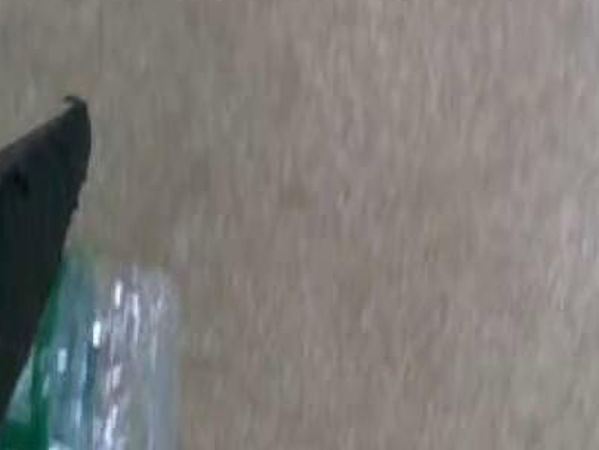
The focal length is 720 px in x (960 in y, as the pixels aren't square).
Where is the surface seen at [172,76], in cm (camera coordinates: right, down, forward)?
(-5.3, -4.7, 29.9)

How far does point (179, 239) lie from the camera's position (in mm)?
288

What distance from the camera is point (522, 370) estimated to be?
32.3 cm

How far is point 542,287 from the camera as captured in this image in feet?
1.090

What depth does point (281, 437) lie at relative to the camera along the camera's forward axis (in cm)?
28.4

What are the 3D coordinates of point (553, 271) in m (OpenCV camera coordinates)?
(0.120, 0.016, 0.336)

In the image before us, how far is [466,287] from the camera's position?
1.050 ft

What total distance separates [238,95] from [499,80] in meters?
0.131

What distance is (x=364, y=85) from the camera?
32.4 cm

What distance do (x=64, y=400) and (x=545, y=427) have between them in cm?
20.8

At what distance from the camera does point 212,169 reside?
11.70 inches

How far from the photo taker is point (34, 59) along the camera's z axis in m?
0.285

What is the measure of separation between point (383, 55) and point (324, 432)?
130 mm

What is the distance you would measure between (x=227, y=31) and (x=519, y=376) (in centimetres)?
17.3

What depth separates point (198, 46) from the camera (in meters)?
0.305

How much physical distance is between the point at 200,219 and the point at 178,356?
4.1cm

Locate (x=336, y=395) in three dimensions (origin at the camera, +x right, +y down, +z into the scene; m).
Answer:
(0.015, 0.050, 0.293)

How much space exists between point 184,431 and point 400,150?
13.0 cm
